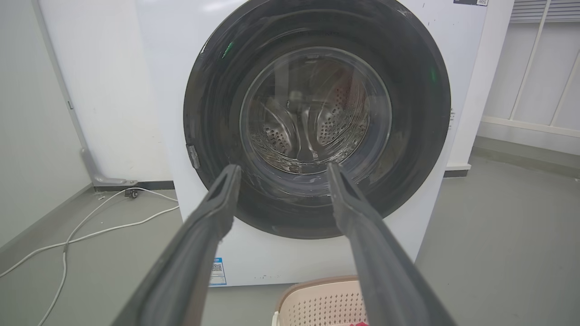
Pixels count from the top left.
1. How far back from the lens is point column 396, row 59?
about 0.371 m
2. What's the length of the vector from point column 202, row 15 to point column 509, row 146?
about 1.927 m
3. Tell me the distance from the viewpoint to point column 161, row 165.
about 1.081 m
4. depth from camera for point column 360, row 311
about 0.521 m
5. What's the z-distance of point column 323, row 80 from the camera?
about 0.435 m
